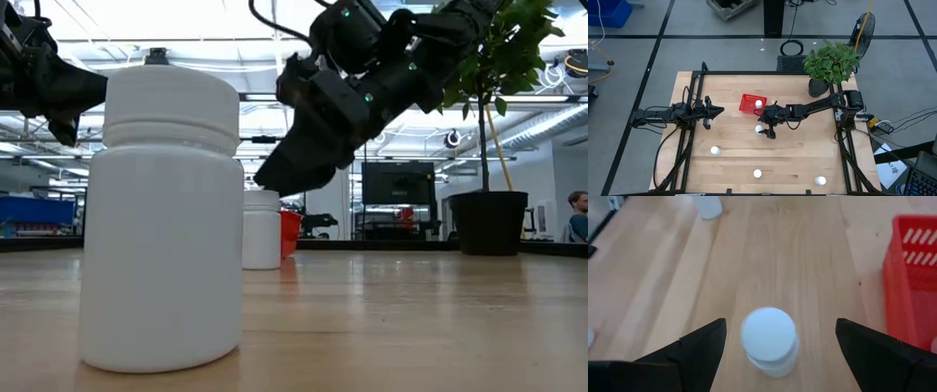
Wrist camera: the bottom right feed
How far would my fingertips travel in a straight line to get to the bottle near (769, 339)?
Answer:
about 0.5 inches
